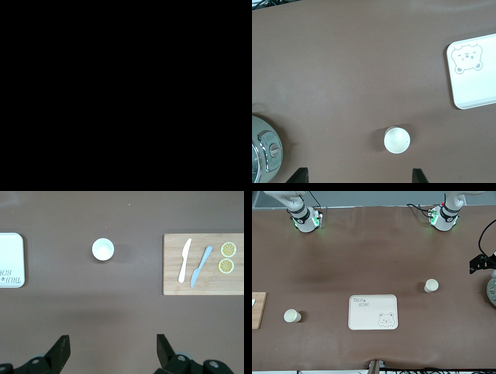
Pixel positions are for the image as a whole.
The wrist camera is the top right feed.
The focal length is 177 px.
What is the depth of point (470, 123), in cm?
60.1
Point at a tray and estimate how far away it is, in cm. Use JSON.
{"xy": [484, 72], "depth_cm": 58.1}
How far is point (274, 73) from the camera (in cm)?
57.6
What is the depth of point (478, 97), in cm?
58.9
